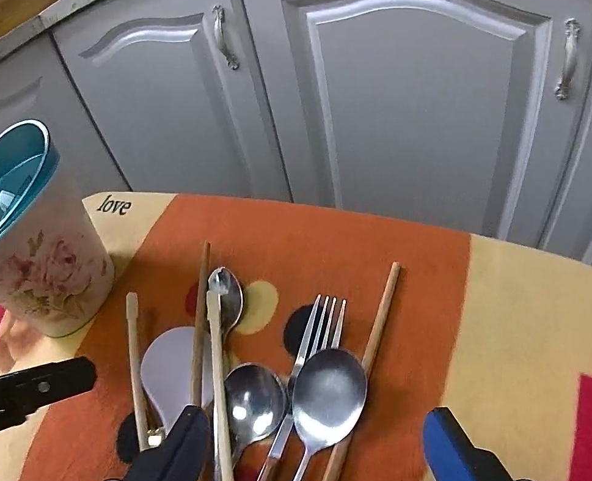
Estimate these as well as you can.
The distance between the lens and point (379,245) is 26.2 centimetres.
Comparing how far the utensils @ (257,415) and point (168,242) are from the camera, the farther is point (168,242).
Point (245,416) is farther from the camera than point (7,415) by 8.0 centimetres.
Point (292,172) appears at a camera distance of 66.0 centimetres.
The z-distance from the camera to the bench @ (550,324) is 19.4 centimetres.
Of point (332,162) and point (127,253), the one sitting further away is point (332,162).
